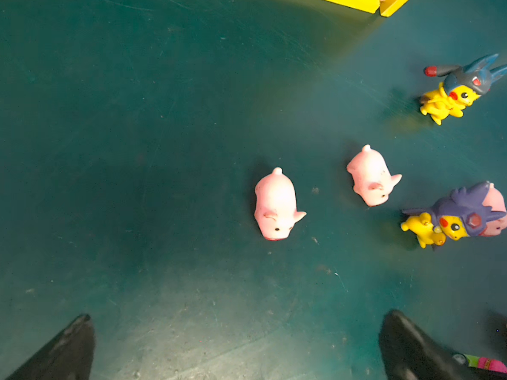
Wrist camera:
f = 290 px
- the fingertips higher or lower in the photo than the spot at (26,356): higher
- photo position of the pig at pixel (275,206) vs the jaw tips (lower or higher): higher
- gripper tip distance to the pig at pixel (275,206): 4.5 in
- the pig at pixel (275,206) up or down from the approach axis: down
